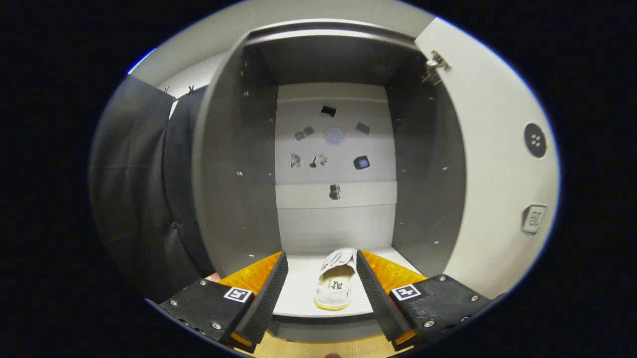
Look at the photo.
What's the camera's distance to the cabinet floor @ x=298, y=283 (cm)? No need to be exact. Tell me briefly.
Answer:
The depth of the cabinet floor @ x=298, y=283 is 29 cm.
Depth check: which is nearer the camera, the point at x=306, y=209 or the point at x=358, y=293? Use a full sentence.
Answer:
Depth-wise, of the point at x=306, y=209 and the point at x=358, y=293, the nearer is the point at x=358, y=293.
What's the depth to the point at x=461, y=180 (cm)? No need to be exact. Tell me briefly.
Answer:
The camera depth at the point at x=461, y=180 is 18 cm.
